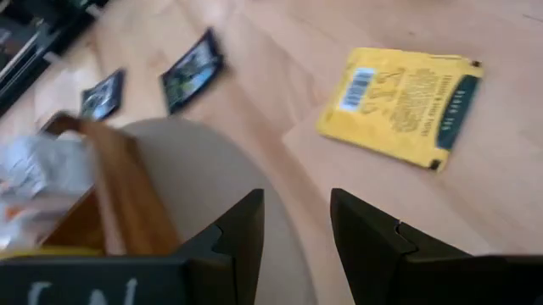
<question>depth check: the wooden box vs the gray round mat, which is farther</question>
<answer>gray round mat</answer>
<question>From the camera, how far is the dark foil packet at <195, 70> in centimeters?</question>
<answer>25</answer>
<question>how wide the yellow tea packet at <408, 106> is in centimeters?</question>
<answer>7</answer>
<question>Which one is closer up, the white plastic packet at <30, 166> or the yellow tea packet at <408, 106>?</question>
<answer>yellow tea packet</answer>
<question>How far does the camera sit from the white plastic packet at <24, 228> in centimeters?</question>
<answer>18</answer>
